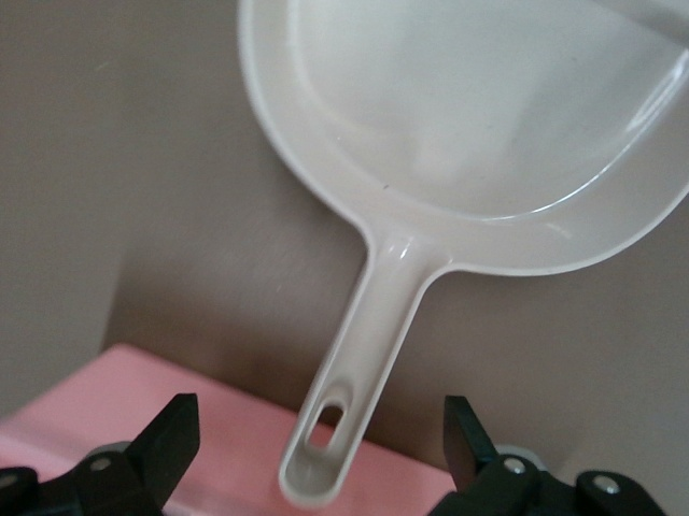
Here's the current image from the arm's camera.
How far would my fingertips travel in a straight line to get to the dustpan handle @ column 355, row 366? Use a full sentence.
Right now, the dustpan handle @ column 355, row 366 is 28 mm from the gripper tips.
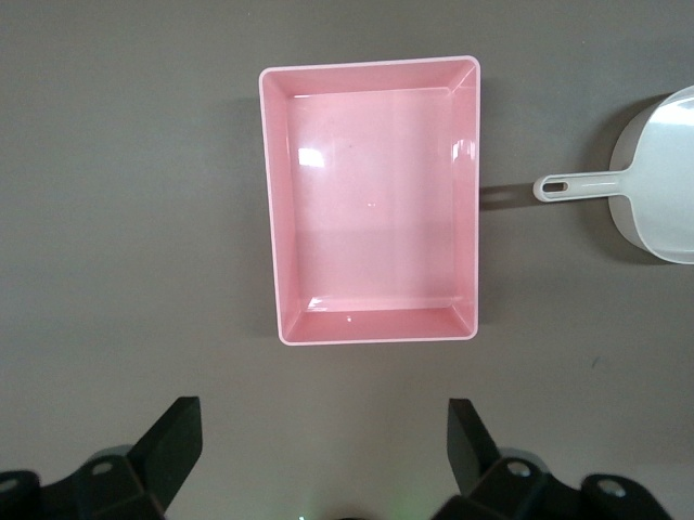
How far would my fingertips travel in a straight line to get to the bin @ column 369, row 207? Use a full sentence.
Right now, the bin @ column 369, row 207 is 436 mm from the gripper tips.
